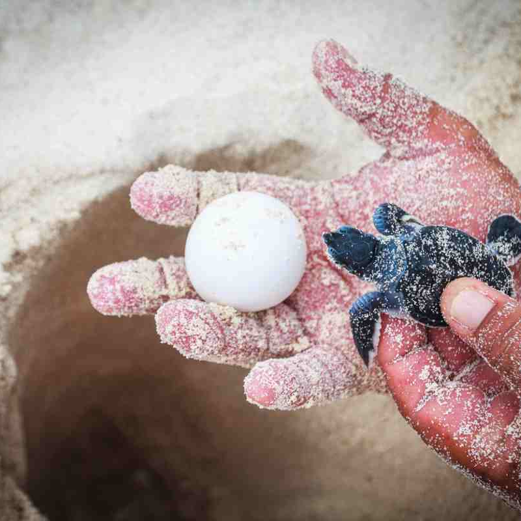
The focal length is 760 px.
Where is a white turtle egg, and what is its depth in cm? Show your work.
Position in the image: (245, 251)
Opposite edges: (185, 266), (303, 235)
Apparent span = √((303 − 185)² + (266 − 235)²) = 122 px
True span ≈ 4.8 cm
Depth = focal length × true span ÷ apparent span = 760 × 4.8 ÷ 122 = 29.9 cm
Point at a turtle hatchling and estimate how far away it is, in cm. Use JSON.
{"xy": [418, 266], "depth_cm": 26.9}
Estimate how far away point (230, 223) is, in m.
0.298
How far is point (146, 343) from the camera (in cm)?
42.7
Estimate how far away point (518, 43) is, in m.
0.382
